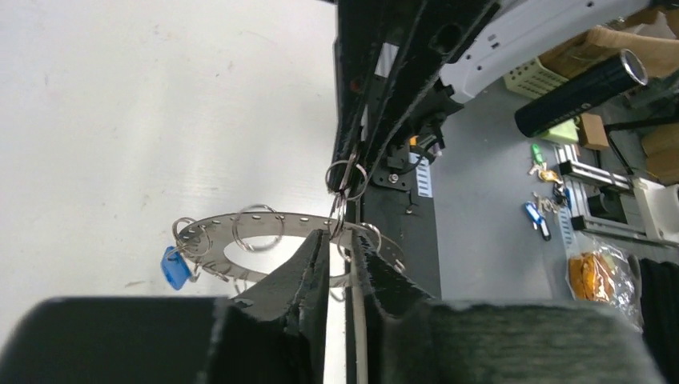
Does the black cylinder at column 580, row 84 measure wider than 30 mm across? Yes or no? yes
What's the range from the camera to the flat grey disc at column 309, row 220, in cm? Around 16.7 cm.
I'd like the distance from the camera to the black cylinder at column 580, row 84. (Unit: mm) I'd estimate 630 mm.
